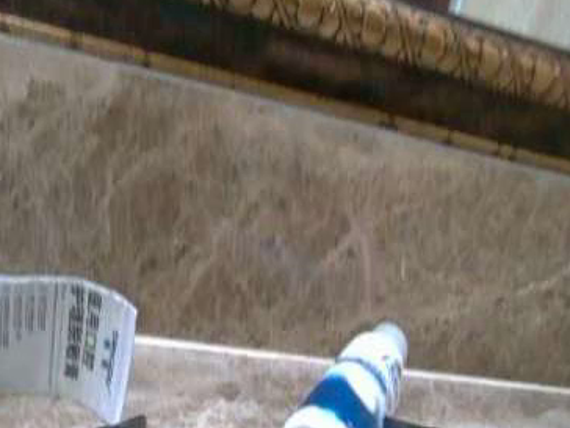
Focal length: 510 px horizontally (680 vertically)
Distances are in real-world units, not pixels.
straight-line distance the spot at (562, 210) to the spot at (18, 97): 0.362 m
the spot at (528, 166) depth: 0.367 m
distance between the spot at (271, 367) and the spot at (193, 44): 0.155 m
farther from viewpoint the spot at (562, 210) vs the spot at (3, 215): the spot at (562, 210)
